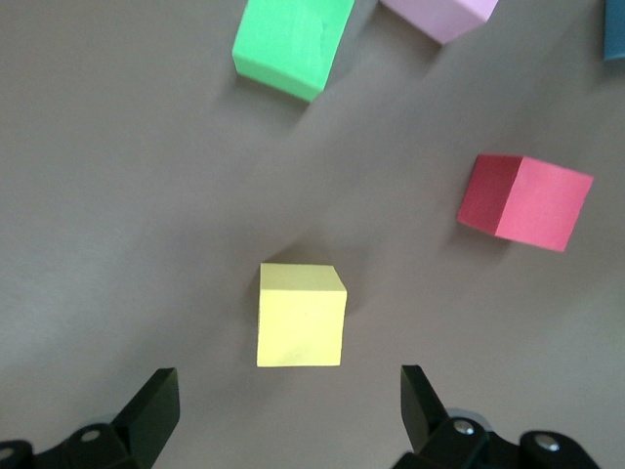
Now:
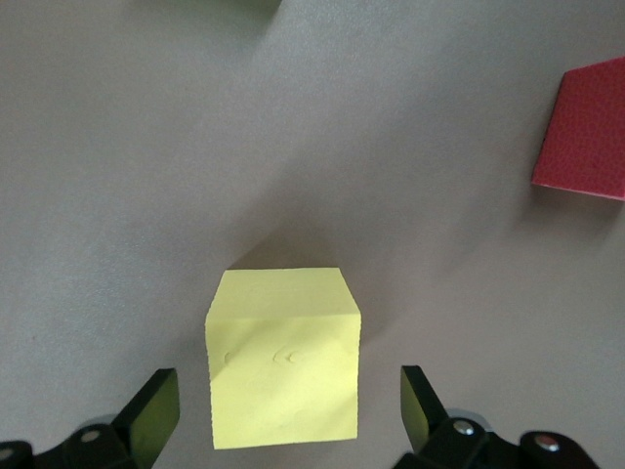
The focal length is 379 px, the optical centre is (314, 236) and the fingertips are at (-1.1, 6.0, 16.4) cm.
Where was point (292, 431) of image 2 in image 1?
[303, 358]
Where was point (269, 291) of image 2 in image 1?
[291, 277]
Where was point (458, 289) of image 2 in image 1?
[407, 284]
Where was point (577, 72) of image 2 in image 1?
[485, 157]
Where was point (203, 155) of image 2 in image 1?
[254, 192]
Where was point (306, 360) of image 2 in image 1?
[314, 316]
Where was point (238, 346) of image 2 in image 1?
[277, 305]
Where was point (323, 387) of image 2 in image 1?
[323, 333]
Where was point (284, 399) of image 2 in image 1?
[300, 339]
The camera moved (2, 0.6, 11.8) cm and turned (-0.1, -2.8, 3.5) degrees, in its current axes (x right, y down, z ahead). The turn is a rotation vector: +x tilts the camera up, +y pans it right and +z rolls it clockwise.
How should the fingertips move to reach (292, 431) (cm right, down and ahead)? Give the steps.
In image 1: (303, 358)
Lens distortion: small
Corrected for the turn = (303, 358) rotated by (0.1, 2.8, -3.5) degrees = (329, 357)
Shift in y = 357 - 431 = -74 px
Pixels from centre = 357 - 236 = 121 px
Depth = (focal length * move down - pixels from centre * move ahead) / shift = (379 * 0.6 - 121 * 11.8) / (-74) = (227.4 - 1427.8) / (-74) = -1200.4 / (-74) = 16.2 cm
Right of the camera = (x - centre x) * depth / focal length = (292 - 314) * 16.2 / 379 = -0.9 cm
Down from the camera = (y - centre y) * depth / focal length = (431 - 236) * 16.2 / 379 = 8.3 cm
From the fingertips = (right, down, depth) - fingertips = (-0.9, 8.3, 16.2) - (-1.1, 6.0, 16.4) = (0.2, 2.3, -0.2) cm
Would the fingertips close on that exact spot? no
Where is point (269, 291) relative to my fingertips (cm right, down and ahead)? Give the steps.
In image 1: (291, 277)
Lens distortion: small
Corrected for the turn = (291, 277) rotated by (0.1, 2.8, -3.5) degrees = (312, 277)
Shift in x = 312 - 269 = 43 px
Pixels from centre = 312 - 314 = -2 px
Depth = (focal length * move right - pixels from centre * move ahead) / shift = (379 * 2 - (-2) * 11.8) / 43 = (758 - (-23.6)) / 43 = 781.6 / 43 = 18.2 cm
Right of the camera = (x - centre x) * depth / focal length = (269 - 314) * 18.2 / 379 = -2.2 cm
Down from the camera = (y - centre y) * depth / focal length = (291 - 236) * 18.2 / 379 = 2.6 cm
From the fingertips = (right, down, depth) - fingertips = (-2.2, 2.6, 18.2) - (-1.1, 6.0, 16.4) = (-1.1, -3.4, 1.8) cm
Would the fingertips close on that exact spot? no
